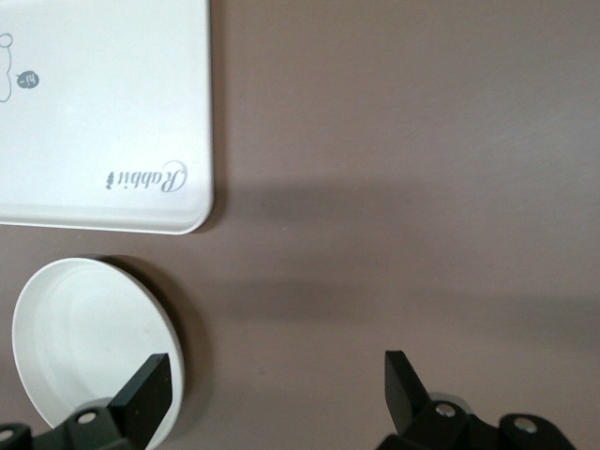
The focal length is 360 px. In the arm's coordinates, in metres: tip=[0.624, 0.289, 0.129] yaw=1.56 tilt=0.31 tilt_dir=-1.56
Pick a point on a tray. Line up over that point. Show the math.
Tray: at (105, 80)
Spot straight below the gripper: (336, 284)
Error right in the image ≈ -0.204 m
Error up in the image ≈ 0.169 m
Image right, in the arm's axes = (cos(yaw), sin(yaw)) = (cos(1.56), sin(1.56)) = (0.011, 1.000)
Image up, in the arm's axes = (-sin(yaw), cos(yaw)) = (-1.000, 0.011)
Move = error right × image right + error up × image up = -0.204 × (0.011, 1.000) + 0.169 × (-1.000, 0.011) = (-0.171, -0.202) m
New position = tip + move = (0.624, 0.289) + (-0.171, -0.202) = (0.453, 0.087) m
Length of the move = √((-0.171)² + (-0.202)²) = 0.265 m
Lined up before the move (within 0.02 m)? 0.265 ≥ 0.02, so no
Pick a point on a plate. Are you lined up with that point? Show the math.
Plate: at (88, 323)
Spot straight below the gripper: (336, 284)
Error right in the image ≈ -0.252 m
Error up in the image ≈ -0.060 m
Image right, in the arm's axes = (cos(yaw), sin(yaw)) = (cos(1.56), sin(1.56)) = (0.011, 1.000)
Image up, in the arm's axes = (-sin(yaw), cos(yaw)) = (-1.000, 0.011)
Move = error right × image right + error up × image up = -0.252 × (0.011, 1.000) + (-0.060) × (-1.000, 0.011) = (0.057, -0.253) m
New position = tip + move = (0.624, 0.289) + (0.057, -0.253) = (0.681, 0.036) m
Length of the move = √(0.057² + (-0.253)²) = 0.259 m
Lined up (within 0.02 m)? 0.259 ≥ 0.02, so no
